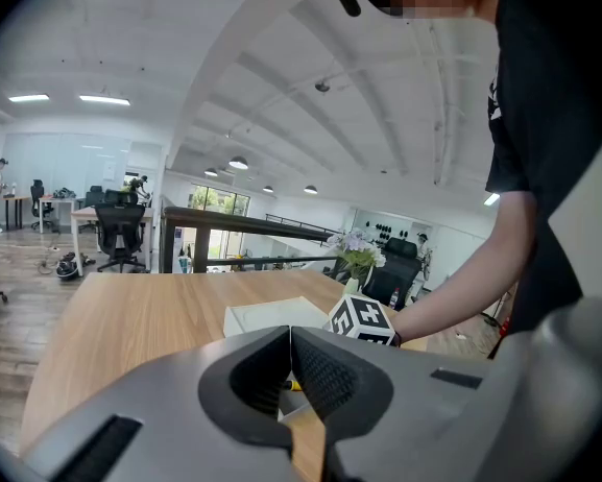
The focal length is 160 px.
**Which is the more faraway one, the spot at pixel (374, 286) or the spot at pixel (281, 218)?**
spot at pixel (281, 218)

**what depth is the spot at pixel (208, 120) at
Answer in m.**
3.31

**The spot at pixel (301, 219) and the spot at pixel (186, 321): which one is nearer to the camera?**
spot at pixel (186, 321)

